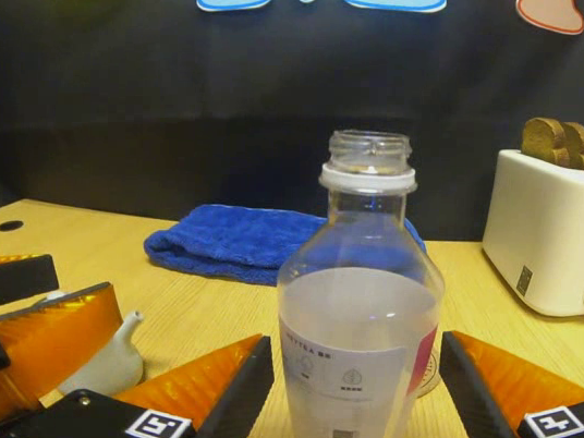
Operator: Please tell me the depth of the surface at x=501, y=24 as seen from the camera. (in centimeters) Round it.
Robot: roughly 35 cm
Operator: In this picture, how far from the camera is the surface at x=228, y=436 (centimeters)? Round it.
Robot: roughly 9 cm
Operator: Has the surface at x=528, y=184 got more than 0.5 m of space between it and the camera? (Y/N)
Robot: N
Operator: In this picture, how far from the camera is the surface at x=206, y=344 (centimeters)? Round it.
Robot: roughly 26 cm
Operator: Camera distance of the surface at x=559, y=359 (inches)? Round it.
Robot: roughly 8 in
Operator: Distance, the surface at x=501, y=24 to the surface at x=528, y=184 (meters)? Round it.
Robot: roughly 0.29 m
